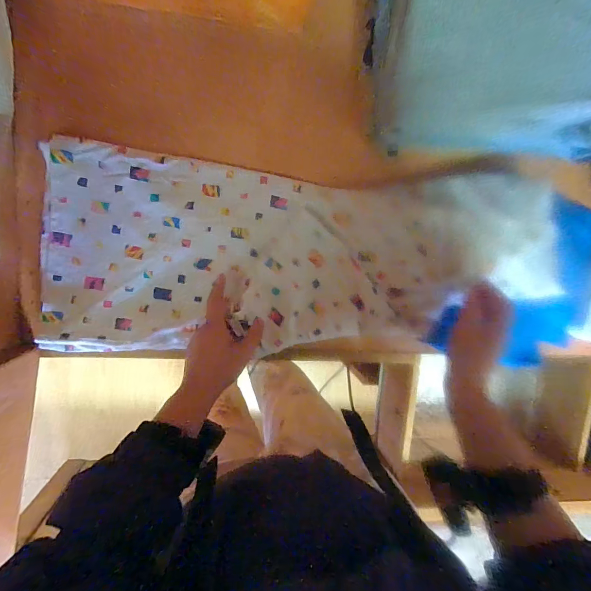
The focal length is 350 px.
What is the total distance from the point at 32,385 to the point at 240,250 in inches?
12.50

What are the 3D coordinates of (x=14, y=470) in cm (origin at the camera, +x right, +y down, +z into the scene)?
(-35.2, 21.9, 43.8)

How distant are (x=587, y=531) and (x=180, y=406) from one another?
1.31 meters

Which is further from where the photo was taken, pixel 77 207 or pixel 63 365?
pixel 63 365

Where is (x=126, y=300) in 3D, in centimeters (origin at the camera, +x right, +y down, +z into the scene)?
(-21.6, 0.6, 44.7)

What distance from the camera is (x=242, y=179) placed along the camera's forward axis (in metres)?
0.45

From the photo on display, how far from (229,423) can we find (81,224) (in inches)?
15.39

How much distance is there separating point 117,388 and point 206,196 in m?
1.03

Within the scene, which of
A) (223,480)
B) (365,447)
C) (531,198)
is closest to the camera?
(223,480)

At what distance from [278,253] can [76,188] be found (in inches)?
10.03

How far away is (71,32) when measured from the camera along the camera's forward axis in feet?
1.20

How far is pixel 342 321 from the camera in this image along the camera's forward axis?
47.6cm

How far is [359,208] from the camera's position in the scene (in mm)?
453

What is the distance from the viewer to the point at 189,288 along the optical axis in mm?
458

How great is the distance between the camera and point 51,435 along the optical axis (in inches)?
44.14

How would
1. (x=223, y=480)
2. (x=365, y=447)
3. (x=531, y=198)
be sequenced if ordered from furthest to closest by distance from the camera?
1. (x=365, y=447)
2. (x=531, y=198)
3. (x=223, y=480)

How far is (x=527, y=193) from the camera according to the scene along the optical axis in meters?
0.44

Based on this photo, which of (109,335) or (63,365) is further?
(63,365)

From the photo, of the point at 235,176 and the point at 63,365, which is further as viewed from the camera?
the point at 63,365

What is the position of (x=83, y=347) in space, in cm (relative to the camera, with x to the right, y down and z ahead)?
(-27.1, 6.6, 44.6)

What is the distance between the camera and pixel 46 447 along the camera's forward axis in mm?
1115

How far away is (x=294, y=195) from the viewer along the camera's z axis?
1.491 feet

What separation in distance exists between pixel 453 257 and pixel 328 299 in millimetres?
167
